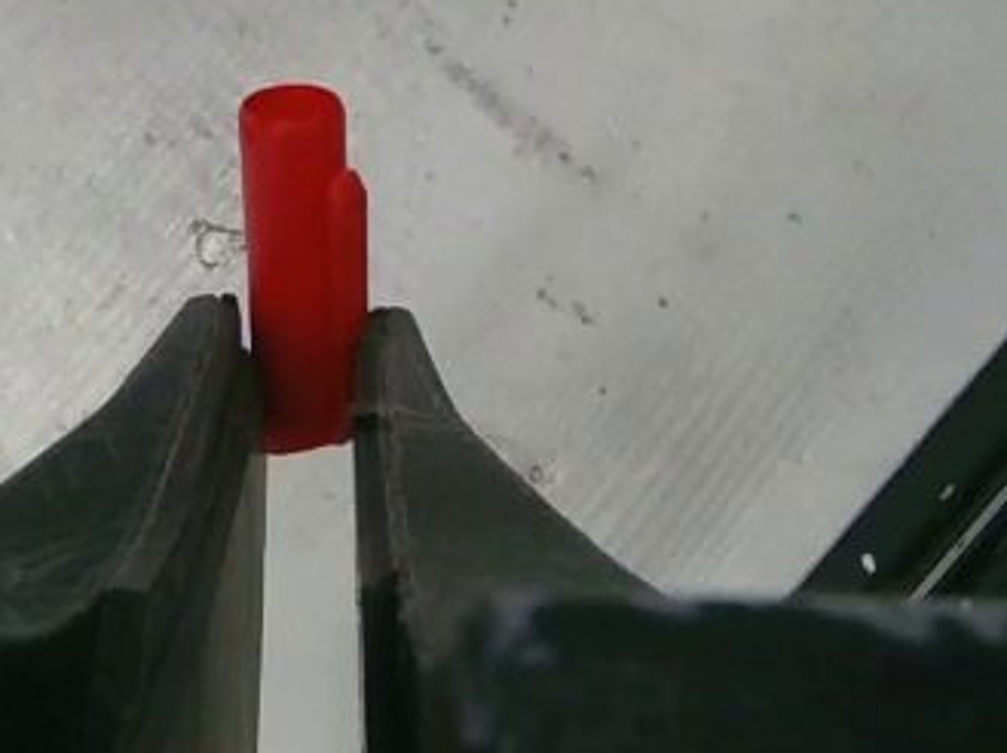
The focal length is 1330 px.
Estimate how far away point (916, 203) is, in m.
0.289
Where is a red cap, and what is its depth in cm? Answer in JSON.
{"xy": [301, 194], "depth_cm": 13.2}
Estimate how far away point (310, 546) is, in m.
0.295
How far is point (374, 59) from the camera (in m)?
0.299
